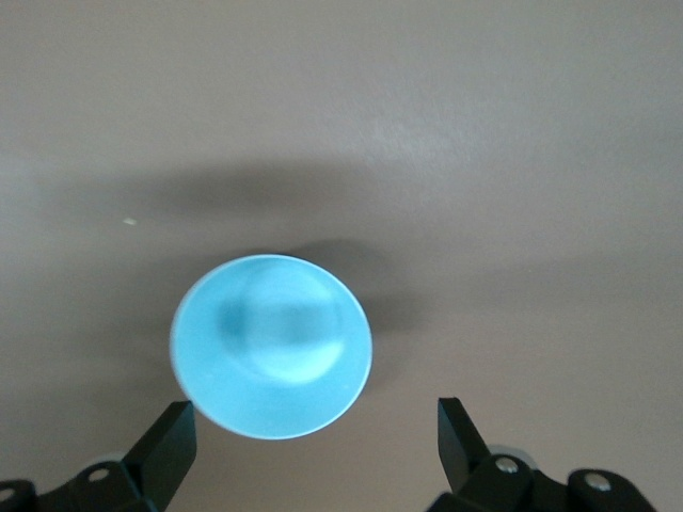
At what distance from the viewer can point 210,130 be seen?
270 millimetres

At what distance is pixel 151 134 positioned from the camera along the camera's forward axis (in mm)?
270

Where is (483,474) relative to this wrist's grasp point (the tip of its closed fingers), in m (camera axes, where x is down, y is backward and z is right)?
(-0.006, 0.062, 0.045)

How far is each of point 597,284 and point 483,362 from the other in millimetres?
99

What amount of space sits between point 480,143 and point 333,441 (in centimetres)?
24.3

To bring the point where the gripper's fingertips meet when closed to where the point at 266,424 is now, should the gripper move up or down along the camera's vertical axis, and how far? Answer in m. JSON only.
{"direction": "down", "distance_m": 0.051}

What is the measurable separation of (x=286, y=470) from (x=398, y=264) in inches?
7.28

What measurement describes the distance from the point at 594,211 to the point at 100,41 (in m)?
0.346

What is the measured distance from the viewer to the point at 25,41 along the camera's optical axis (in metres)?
0.257

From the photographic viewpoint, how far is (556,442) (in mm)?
322

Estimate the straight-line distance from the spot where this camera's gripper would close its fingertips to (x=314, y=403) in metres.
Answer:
0.127

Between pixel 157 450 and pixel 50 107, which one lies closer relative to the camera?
pixel 157 450

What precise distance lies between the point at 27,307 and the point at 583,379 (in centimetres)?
41.2

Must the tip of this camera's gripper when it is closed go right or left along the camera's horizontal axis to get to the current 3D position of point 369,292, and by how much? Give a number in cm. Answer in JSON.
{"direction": "right", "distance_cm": 2.9}

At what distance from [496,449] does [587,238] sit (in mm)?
175

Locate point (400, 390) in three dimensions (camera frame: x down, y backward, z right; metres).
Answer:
(0.101, -0.311, 0.043)

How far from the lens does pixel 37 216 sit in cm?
27.9

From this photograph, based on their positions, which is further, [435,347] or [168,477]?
[435,347]

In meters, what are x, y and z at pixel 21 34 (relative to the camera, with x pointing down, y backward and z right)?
(-0.139, -0.257, -0.201)

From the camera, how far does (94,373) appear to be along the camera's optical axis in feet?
0.990

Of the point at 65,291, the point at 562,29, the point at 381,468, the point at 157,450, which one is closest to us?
the point at 157,450

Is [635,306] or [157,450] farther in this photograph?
[635,306]

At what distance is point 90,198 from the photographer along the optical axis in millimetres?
277

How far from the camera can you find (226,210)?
28.1cm

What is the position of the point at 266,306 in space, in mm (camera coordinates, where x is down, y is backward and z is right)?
(35, -295, -56)

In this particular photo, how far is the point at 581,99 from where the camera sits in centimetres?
27.0

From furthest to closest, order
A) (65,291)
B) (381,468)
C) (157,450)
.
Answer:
(381,468)
(65,291)
(157,450)
